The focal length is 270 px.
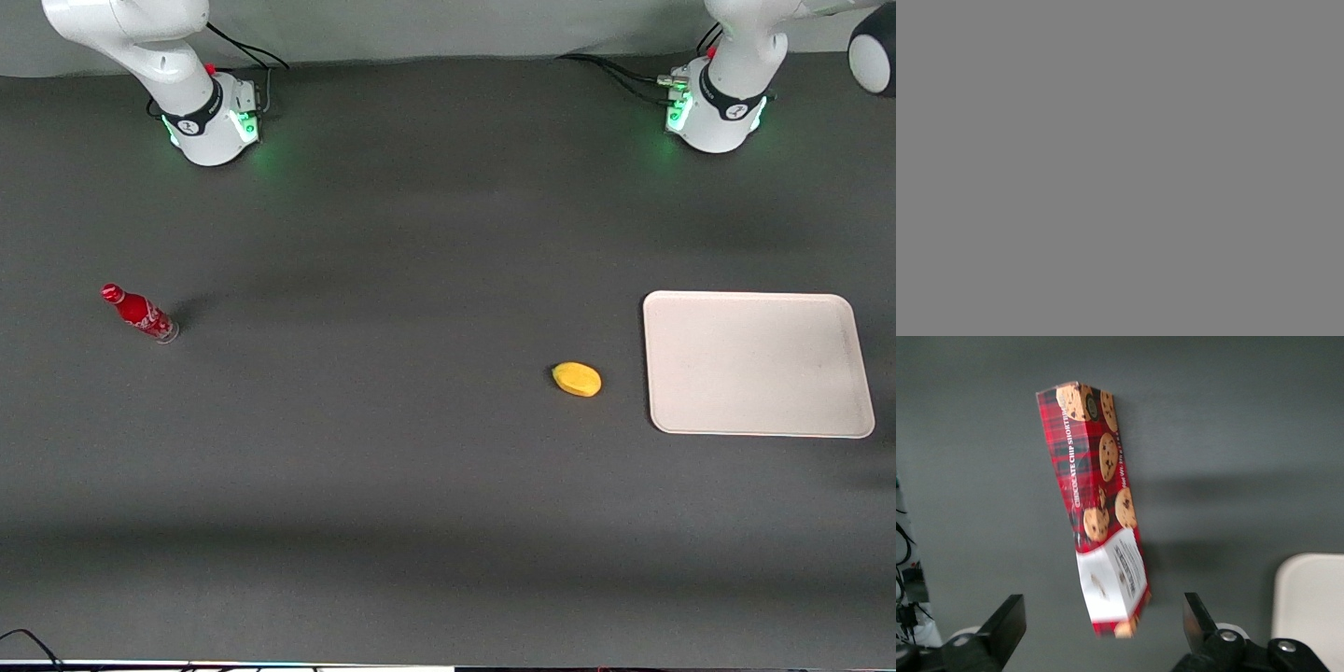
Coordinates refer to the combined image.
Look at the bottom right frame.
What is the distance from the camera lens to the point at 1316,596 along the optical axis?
0.311 metres

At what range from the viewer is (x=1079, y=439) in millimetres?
233

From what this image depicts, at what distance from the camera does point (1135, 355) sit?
1.009 ft

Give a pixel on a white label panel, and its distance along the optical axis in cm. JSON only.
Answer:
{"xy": [1109, 581], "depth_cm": 25.2}

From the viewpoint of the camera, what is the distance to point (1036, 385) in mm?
342

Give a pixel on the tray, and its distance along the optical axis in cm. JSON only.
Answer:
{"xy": [1312, 609], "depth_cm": 31.5}

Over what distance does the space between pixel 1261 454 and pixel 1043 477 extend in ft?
0.885

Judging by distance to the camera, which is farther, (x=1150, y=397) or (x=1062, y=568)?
(x=1062, y=568)

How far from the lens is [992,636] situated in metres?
0.113

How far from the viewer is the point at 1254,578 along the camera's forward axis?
32.7 centimetres

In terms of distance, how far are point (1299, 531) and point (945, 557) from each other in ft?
1.651

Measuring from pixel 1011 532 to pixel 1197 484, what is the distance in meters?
0.268

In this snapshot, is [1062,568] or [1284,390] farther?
[1062,568]

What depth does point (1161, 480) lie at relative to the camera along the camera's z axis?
1.082ft

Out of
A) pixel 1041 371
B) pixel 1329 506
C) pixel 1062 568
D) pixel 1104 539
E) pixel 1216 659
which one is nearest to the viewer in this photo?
pixel 1216 659

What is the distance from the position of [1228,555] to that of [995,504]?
324 millimetres

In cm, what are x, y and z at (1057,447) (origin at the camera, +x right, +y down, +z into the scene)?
(-5.7, -5.3, 23.8)

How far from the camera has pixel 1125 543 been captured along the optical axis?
29.9 centimetres

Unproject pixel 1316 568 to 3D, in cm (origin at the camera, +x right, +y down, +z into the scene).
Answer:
(22.0, 6.9, 30.5)
